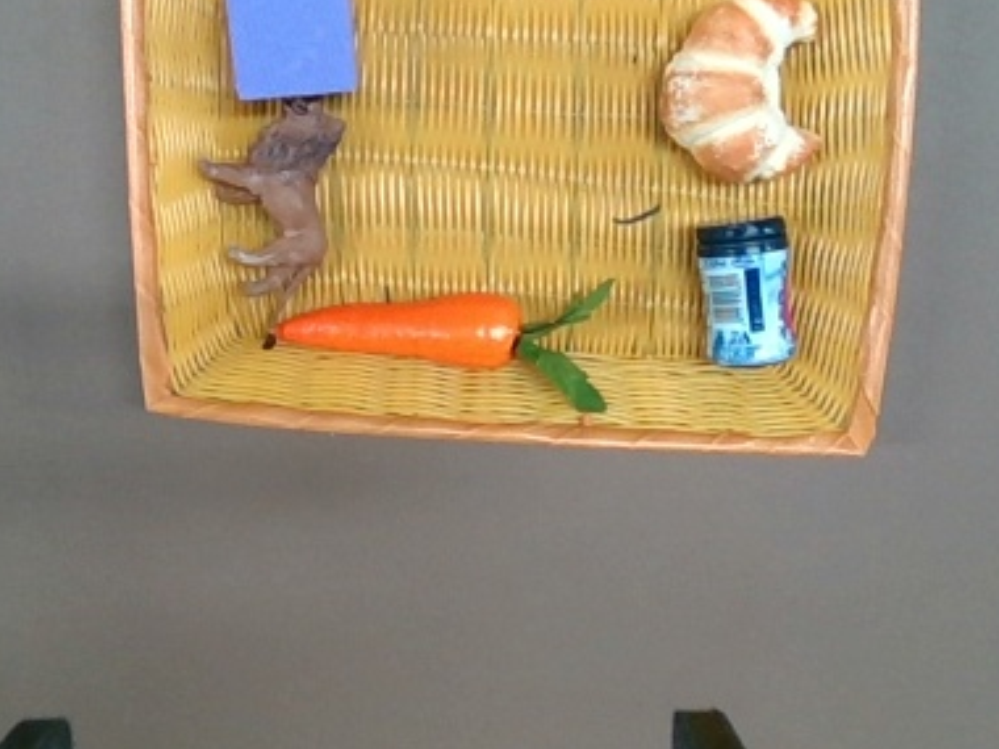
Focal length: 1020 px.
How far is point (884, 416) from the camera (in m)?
0.60
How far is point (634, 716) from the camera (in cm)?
63.3
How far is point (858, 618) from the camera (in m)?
0.62
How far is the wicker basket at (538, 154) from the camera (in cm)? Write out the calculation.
Physical span ~ 39.6 cm
Endpoints: (129, 134), (908, 173)
Span in the image = sqrt((908 - 129)**2 + (173 - 134)**2) = 780 px
Distance from the camera = focal length * physical span / span in the image = 1020 * 39.6 / 780 = 51.8 cm
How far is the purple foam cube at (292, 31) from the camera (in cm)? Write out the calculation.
Physical span ~ 6.1 cm
Endpoints: (231, 36), (354, 27)
Span in the image = sqrt((354 - 231)**2 + (36 - 27)**2) = 123 px
Distance from the camera = focal length * physical span / span in the image = 1020 * 6.1 / 123 = 50.6 cm
